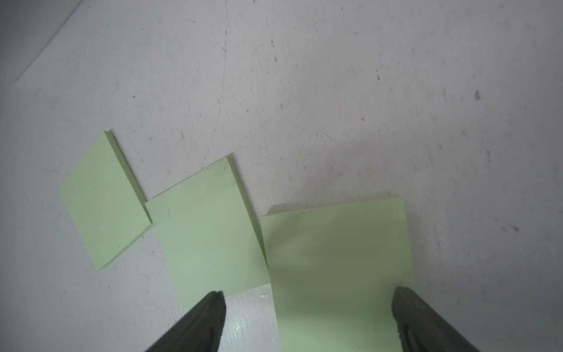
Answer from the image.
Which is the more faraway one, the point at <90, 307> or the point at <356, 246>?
The point at <90, 307>.
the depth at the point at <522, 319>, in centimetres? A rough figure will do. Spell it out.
Eight centimetres.
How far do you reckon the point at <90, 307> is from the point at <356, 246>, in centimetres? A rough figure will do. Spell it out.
Twenty-three centimetres.
